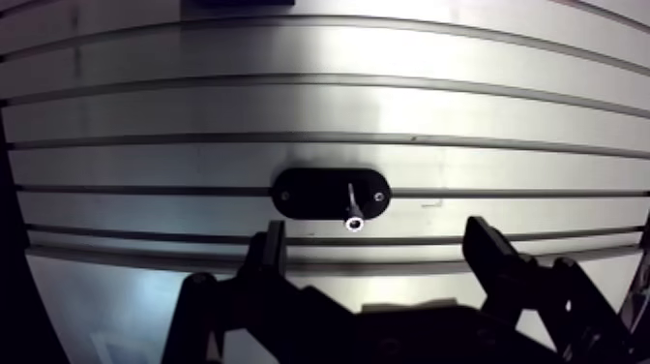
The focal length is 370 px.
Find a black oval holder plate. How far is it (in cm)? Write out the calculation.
Location: (310, 192)
Edge pixels: (271, 194), (390, 194)
Size in pixels = 390 - 271 = 119 px
Real size ≈ 10.4 cm
Distance from the camera = focal length × real size / size in pixels = 370 × 10.4 / 119 = 32.3 cm
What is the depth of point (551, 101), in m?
0.304
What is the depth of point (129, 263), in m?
0.352
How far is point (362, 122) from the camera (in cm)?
31.1
